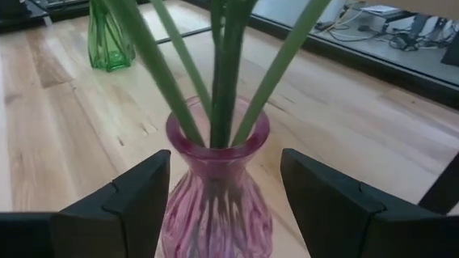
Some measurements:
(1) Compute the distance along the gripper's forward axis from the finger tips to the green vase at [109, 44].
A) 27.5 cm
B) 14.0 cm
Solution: A
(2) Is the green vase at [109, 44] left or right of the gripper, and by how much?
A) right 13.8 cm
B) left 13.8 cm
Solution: B
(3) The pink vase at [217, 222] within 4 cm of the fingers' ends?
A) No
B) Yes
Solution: B
